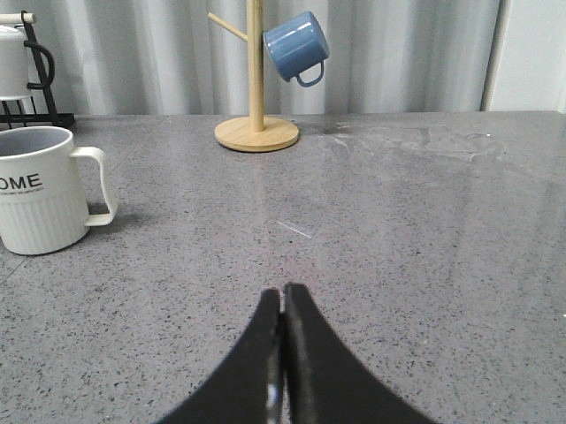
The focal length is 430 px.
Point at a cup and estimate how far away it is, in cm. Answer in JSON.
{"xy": [40, 190], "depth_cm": 36.8}
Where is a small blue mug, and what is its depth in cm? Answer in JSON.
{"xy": [295, 46], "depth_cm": 56.4}
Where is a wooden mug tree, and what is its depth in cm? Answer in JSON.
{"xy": [256, 132], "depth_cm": 64.9}
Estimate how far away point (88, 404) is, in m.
0.258
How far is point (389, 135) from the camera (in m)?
0.668
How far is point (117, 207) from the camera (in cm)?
43.6
